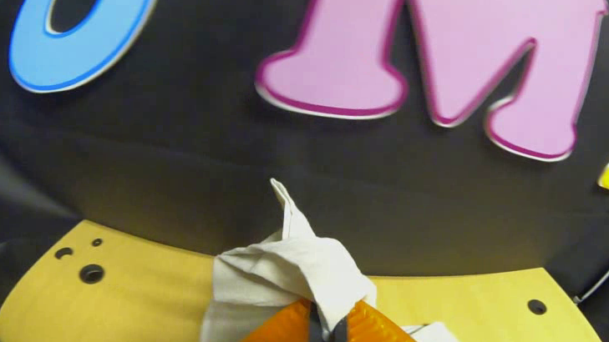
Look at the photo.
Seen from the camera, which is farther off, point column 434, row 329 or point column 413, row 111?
point column 434, row 329
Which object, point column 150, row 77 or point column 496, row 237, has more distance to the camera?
point column 496, row 237
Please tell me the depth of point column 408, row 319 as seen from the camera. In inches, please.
13 inches
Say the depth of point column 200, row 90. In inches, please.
8 inches
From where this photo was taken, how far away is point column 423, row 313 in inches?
13 inches
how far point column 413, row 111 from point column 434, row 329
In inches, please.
14 inches
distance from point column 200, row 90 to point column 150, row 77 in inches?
2 inches
